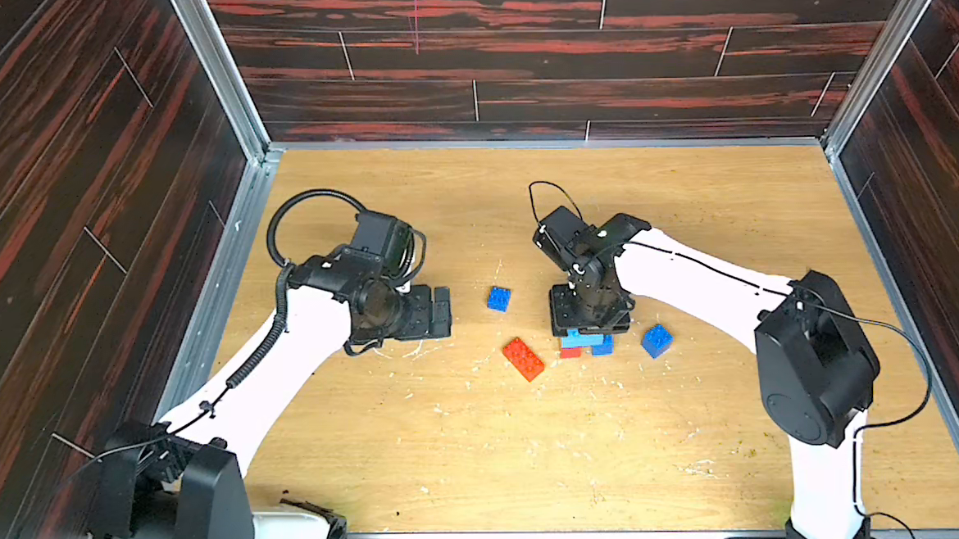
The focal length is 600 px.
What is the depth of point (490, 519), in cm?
80.0
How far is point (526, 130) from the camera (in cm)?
123.7
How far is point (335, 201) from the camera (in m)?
0.786
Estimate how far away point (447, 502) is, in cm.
81.4
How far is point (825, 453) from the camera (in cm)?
54.2
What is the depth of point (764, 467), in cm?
84.1
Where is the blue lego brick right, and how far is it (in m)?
(656, 341), 0.917 m
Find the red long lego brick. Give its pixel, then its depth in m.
(520, 355), 0.922 m
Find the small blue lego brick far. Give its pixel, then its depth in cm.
(497, 299), 98.0 cm
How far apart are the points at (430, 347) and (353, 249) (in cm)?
33.6
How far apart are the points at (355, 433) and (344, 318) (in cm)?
38.3
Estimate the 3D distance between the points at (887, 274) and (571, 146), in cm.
62.8
